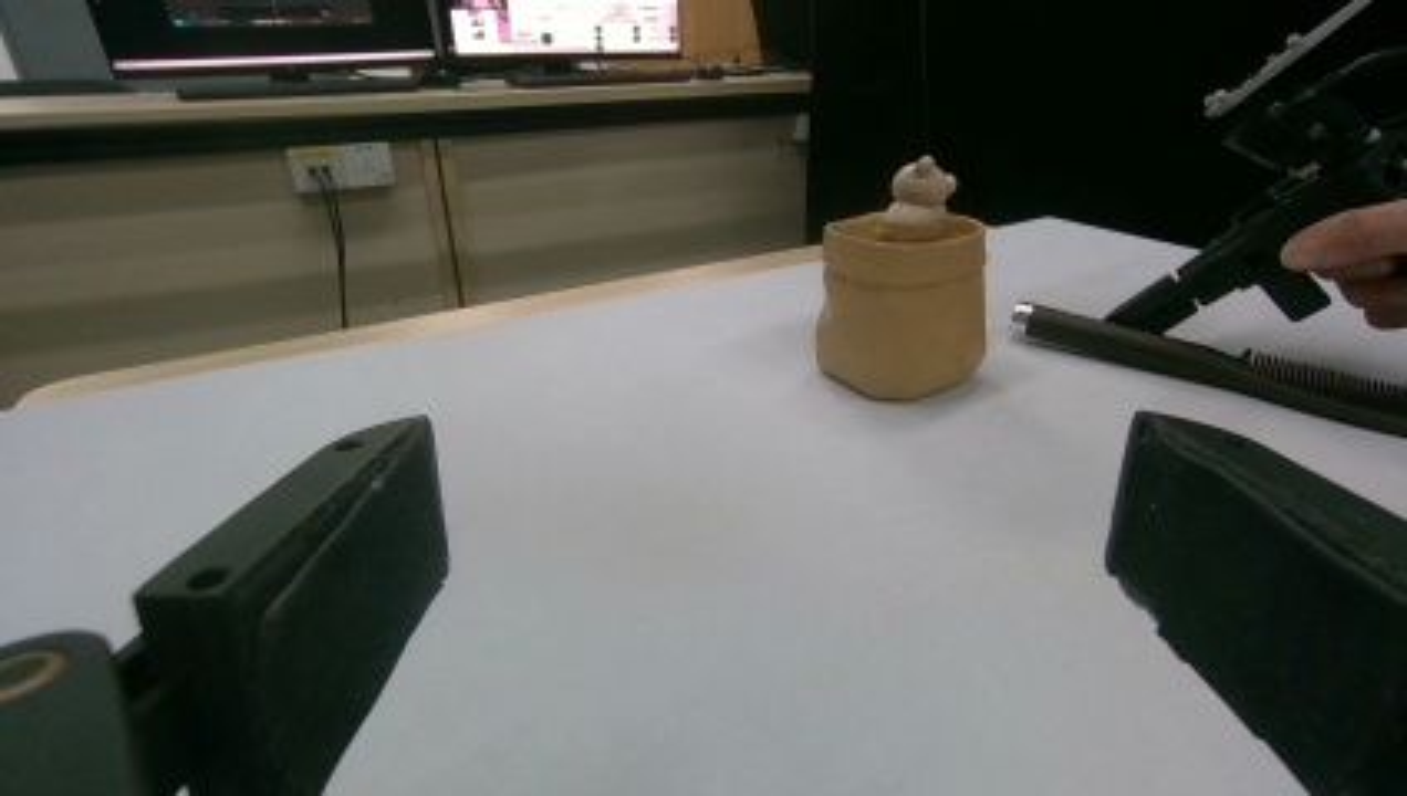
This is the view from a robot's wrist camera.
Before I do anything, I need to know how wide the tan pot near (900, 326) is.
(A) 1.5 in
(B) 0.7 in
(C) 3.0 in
C

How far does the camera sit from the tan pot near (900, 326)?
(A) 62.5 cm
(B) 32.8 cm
B

